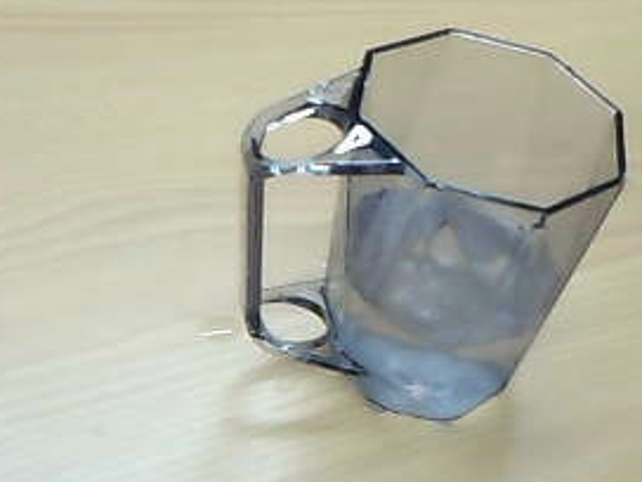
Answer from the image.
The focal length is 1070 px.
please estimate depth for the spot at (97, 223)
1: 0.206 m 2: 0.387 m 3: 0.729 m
2
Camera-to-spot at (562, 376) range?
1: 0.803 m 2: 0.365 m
2
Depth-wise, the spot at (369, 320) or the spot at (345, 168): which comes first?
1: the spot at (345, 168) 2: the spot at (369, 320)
1
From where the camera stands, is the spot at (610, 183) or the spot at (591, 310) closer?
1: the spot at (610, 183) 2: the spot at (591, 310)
1
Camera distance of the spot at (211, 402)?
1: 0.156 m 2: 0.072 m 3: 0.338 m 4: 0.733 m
3
